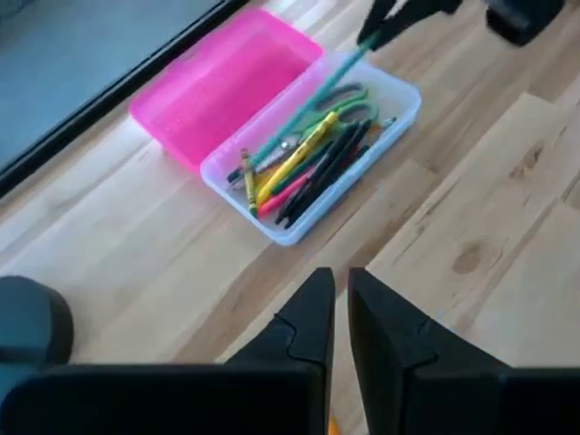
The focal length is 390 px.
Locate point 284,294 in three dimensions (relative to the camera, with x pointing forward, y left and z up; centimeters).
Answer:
(36.3, 0.5, -7.1)

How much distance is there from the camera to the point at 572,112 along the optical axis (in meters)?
0.387

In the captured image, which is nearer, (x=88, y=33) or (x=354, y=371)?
(x=354, y=371)

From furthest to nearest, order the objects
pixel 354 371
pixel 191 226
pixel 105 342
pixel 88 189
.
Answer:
1. pixel 88 189
2. pixel 191 226
3. pixel 105 342
4. pixel 354 371

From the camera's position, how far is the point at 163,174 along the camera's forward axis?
46.4cm

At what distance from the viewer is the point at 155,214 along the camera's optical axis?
1.439ft

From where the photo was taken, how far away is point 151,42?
2174 mm

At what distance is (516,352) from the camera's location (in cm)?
29.7

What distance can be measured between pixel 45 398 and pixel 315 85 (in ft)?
1.571

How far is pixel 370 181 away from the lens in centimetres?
39.9

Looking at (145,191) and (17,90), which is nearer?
(145,191)

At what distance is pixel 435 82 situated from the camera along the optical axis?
44.3cm

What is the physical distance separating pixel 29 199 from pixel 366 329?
531 millimetres

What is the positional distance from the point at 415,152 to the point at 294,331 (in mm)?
371

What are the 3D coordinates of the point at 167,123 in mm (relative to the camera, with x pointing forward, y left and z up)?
(500, 154, 118)

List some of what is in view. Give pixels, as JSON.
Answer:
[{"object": "green pencil", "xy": [318, 98]}]

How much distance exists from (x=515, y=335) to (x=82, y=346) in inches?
15.32

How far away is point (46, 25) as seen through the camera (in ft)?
8.129
